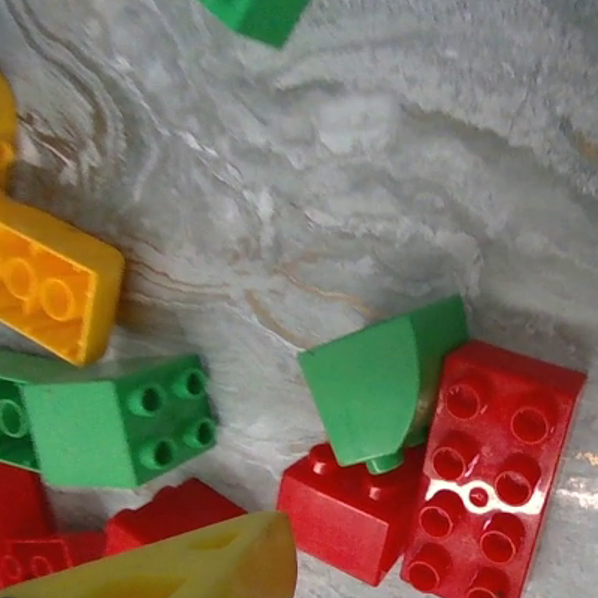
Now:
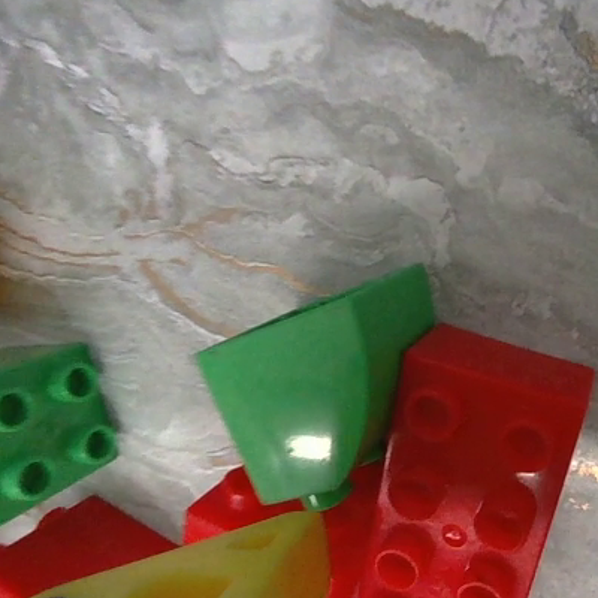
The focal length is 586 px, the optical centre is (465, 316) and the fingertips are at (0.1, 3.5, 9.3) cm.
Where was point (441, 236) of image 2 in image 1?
[474, 274]
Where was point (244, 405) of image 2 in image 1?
[330, 393]
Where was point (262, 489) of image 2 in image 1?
[340, 455]
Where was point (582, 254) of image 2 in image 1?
[577, 288]
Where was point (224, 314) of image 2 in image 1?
[307, 332]
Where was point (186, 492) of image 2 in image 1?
[267, 474]
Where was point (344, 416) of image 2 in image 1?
[401, 402]
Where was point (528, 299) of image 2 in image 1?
[538, 321]
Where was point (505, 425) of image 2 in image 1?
[518, 411]
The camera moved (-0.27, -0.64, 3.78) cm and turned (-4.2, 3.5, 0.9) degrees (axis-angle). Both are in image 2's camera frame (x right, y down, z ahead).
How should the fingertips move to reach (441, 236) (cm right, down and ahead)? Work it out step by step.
Same point in image 1: (474, 274)
Lens distortion: small
Without the rotation = (474, 274) rotated by (4.2, -3.5, -0.9) degrees = (437, 231)
Disparity in y = 231 − 236 = -5 px, too small to triangulate
Depth by eye ≈ 11.2 cm
Right of the camera = (x − centre x) × depth ÷ focal length = (441 − 465) × 11.2 ÷ 586 = -0.5 cm
Down from the camera = (y − centre y) × depth ÷ focal length = (236 − 316) × 11.2 ÷ 586 = -1.5 cm
From the fingertips = (right, down, depth) − fingertips = (-0.5, -1.5, 11.2) − (0.1, 3.5, 9.3) = (-0.6, -5.0, 1.9) cm
Between the fingers? no
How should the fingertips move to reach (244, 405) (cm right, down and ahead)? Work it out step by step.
Same point in image 1: (330, 393)
Lens distortion: small
Without the rotation = (330, 393) rotated by (4.2, -3.5, -0.9) degrees = (294, 353)
Disparity in y = 353 − 405 = -52 px
Pixels from centre = 353 − 316 = 37 px
Depth = (focal length × move down − pixels from centre × move ahead) ÷ disparity = (586 × (-0.64) − 37 × 3.78) ÷ (-52) = (-375.04 − 139.86) ÷ (-52) = -514.9 ÷ (-52) = 9.9 cm
Right of the camera = (x − centre x) × depth ÷ focal length = (244 − 465) × 9.9 ÷ 586 = -3.7 cm
Down from the camera = (y − centre y) × depth ÷ focal length = (405 − 316) × 9.9 ÷ 586 = 1.5 cm
From the fingertips = (right, down, depth) − fingertips = (-3.7, 1.5, 9.9) − (0.1, 3.5, 9.3) = (-3.8, -2.0, 0.6) cm
Between the fingers? maybe
